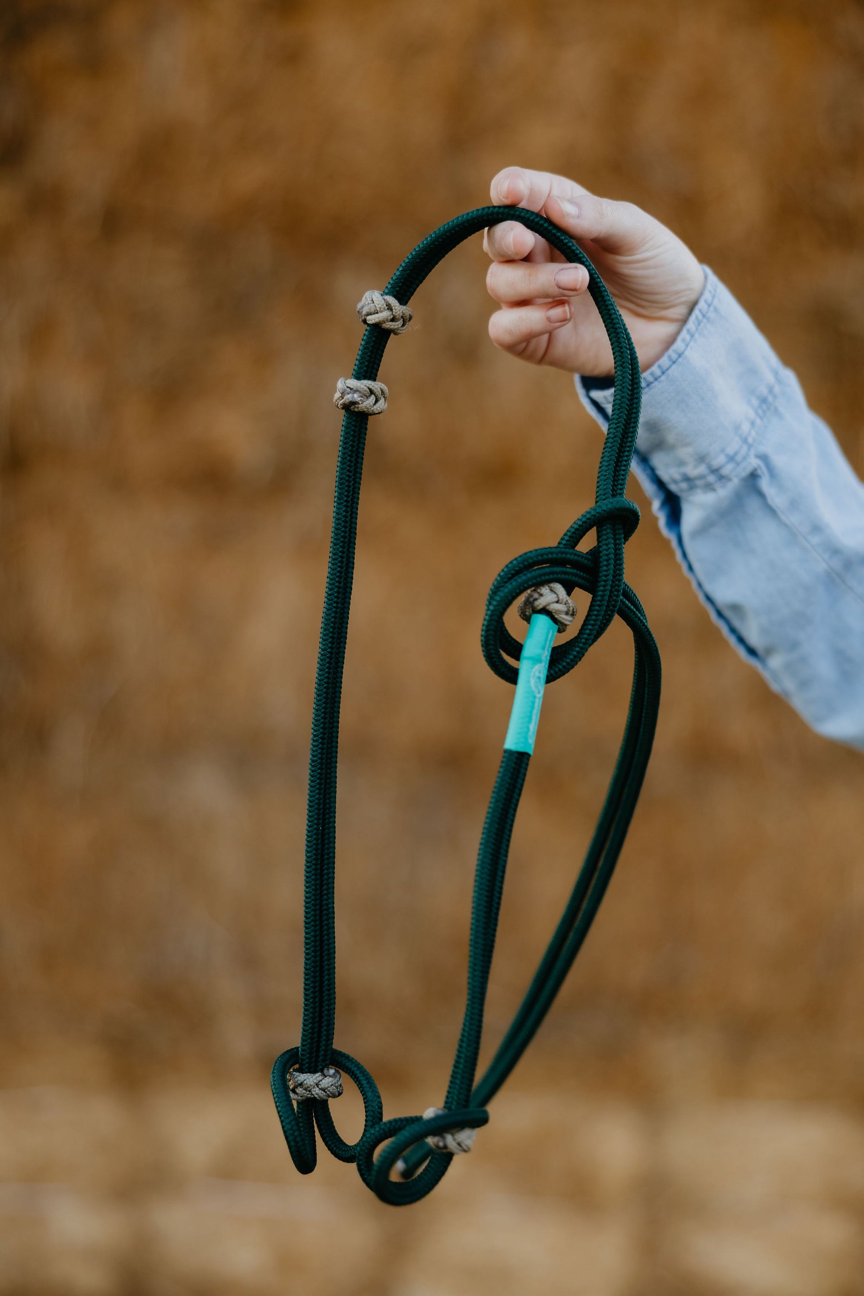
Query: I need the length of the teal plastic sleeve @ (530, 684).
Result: 5.9 cm
